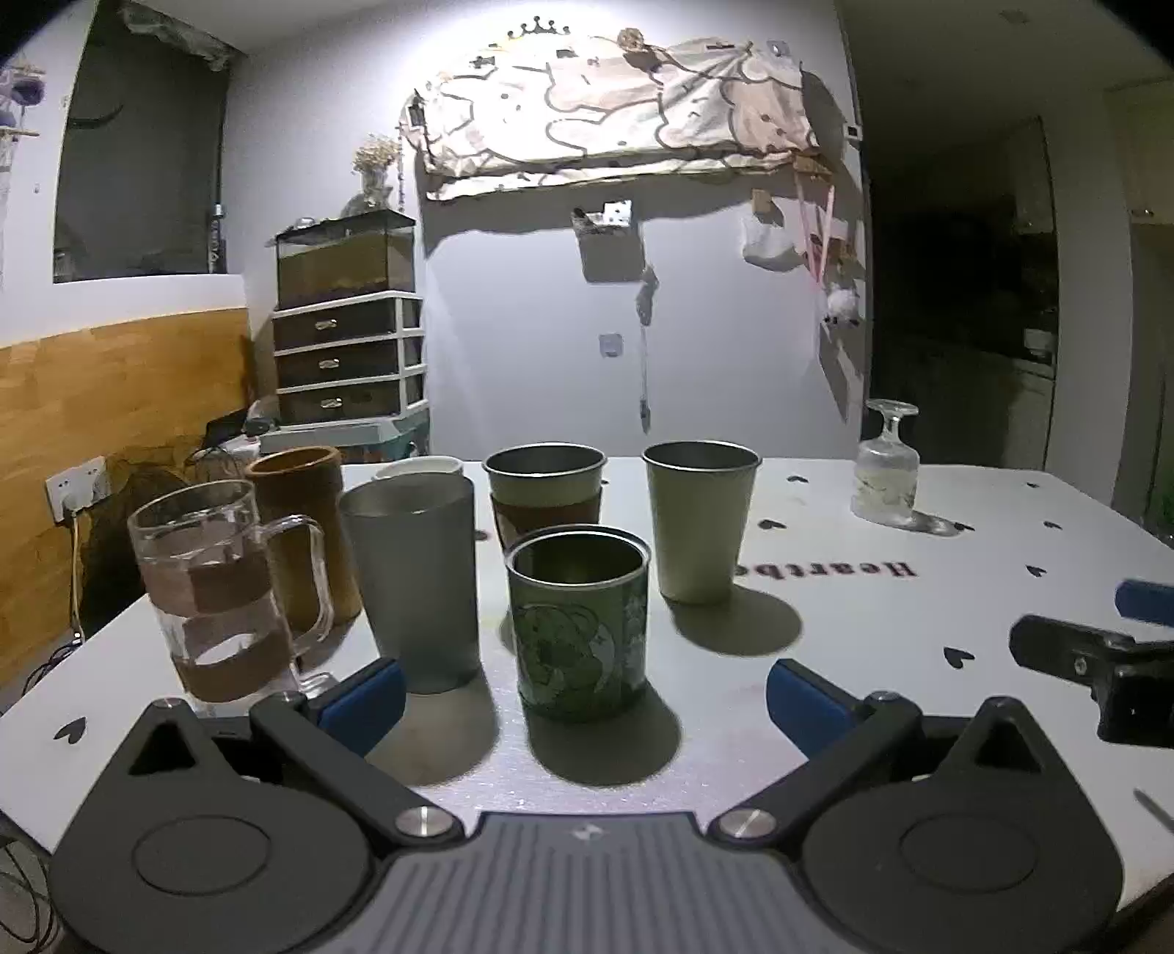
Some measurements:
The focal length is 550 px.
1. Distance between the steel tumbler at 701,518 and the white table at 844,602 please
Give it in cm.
Roughly 13.2 cm.
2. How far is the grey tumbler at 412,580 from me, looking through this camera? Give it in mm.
Close to 259 mm.
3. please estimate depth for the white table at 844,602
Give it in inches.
Depth: 14.5 in.
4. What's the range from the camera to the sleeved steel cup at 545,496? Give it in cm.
Maybe 33.0 cm.
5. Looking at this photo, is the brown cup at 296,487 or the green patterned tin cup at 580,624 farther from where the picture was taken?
The brown cup sits farther back.
